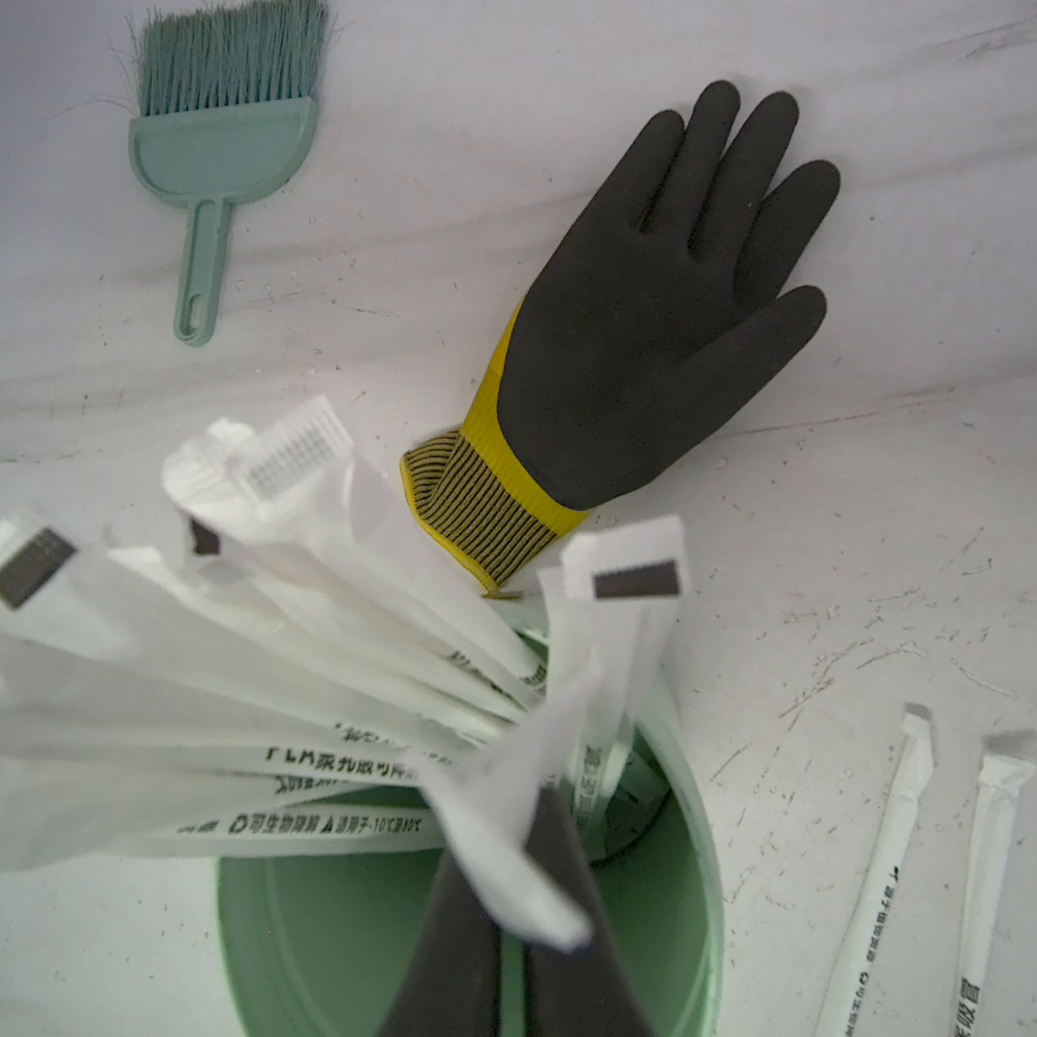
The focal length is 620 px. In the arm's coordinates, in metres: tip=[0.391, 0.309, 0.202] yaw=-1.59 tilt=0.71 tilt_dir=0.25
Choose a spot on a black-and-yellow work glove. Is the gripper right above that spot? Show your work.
Black-and-yellow work glove: pixel (654, 325)
Going straight down, the gripper lands at: (602, 695)
Gap right in the picture ≈ 0.028 m
Gap up in the picture ≈ 0.148 m
Picture right, in the arm's axes = (cos(yaw), sin(yaw)) = (cos(-1.59), sin(-1.59)) = (-0.019, -1.000)
Picture up, in the arm's axes = (-sin(yaw), cos(yaw)) = (1.000, -0.019)
Move = gap right × picture right + gap up × picture up = 0.028 × (-0.019, -1.000) + 0.148 × (1.000, -0.019) = (0.147, -0.031) m
Goal = tip + move = (0.391, 0.309) + (0.147, -0.031) = (0.538, 0.278) m
Length of the move = √(0.147² + (-0.031)²) = 0.150 m
Lined up (within 0.02 m)? 0.150 ≥ 0.02, so no
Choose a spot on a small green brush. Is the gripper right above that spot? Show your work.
Small green brush: pixel (221, 131)
Going straight down, the gripper lands at: (602, 695)
Gap right in the picture ≈ -0.208 m
Gap up in the picture ≈ 0.284 m
Picture right, in the arm's axes = (cos(yaw), sin(yaw)) = (cos(-1.59), sin(-1.59)) = (-0.019, -1.000)
Picture up, in the arm's axes = (-sin(yaw), cos(yaw)) = (1.000, -0.019)
Move = gap right × picture right + gap up × picture up = -0.208 × (-0.019, -1.000) + 0.284 × (1.000, -0.019) = (0.288, 0.203) m
Goal = tip + move = (0.391, 0.309) + (0.288, 0.203) = (0.679, 0.512) m
Length of the move = √(0.288² + 0.203²) = 0.352 m
Lined up (within 0.02 m)? 0.352 ≥ 0.02, so no
